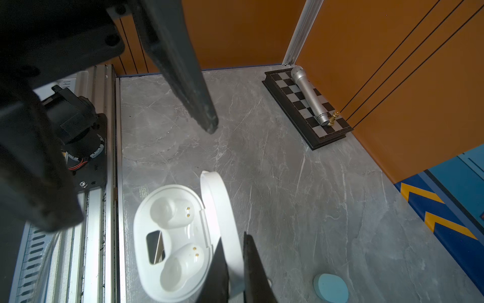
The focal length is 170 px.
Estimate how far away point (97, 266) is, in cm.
29.5
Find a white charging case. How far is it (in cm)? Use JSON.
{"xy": [170, 244], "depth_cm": 9.9}
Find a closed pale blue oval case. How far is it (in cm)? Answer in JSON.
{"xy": [330, 287], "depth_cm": 31.7}
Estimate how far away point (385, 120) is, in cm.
51.8
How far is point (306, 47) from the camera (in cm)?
72.9
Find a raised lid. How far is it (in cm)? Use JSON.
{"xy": [217, 200], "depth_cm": 8.4}
